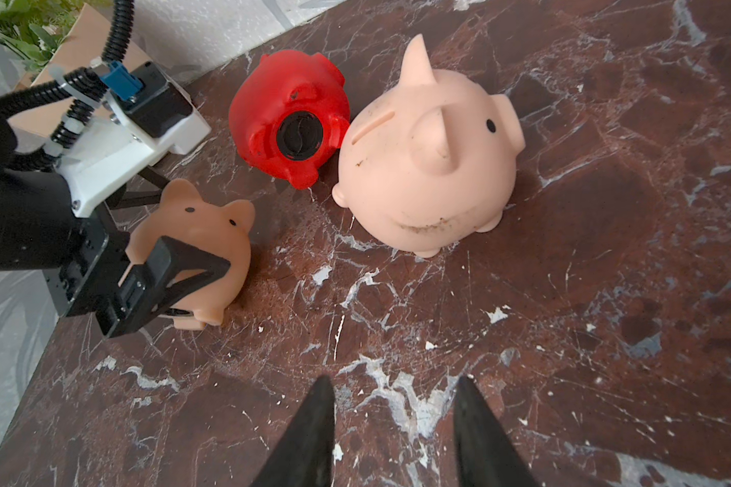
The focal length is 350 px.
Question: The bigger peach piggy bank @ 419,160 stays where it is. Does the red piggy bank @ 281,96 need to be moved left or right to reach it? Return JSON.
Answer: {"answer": "right"}

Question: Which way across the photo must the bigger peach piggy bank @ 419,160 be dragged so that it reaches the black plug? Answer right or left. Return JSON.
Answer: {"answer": "left"}

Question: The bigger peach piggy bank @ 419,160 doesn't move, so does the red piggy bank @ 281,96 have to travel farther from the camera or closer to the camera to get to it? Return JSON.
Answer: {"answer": "closer"}

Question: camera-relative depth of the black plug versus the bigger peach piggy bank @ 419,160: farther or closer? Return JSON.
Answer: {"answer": "farther"}

